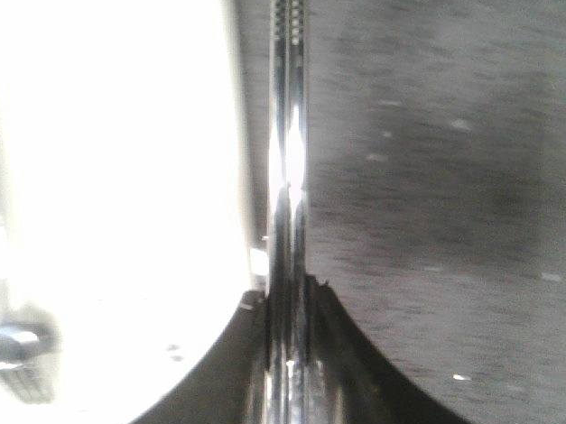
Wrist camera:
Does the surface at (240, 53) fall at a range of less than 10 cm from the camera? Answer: No.
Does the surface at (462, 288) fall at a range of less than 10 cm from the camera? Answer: No.
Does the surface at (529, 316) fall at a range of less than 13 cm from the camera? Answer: No.
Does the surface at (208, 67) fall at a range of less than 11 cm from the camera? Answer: No.
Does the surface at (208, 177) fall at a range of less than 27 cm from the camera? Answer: Yes.
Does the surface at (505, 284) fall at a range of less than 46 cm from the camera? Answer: Yes.
